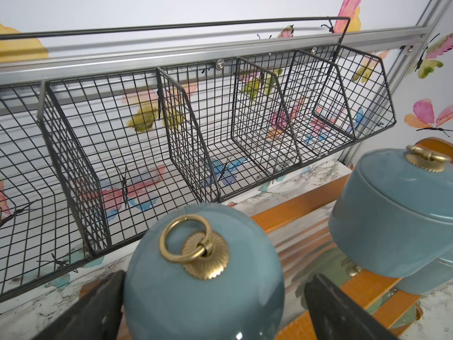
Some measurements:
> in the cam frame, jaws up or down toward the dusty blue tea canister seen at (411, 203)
Up.
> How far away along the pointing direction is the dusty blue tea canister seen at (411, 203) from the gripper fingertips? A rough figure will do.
0.04 meters.
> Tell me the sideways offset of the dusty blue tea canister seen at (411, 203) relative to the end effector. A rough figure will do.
0.13 meters to the right.
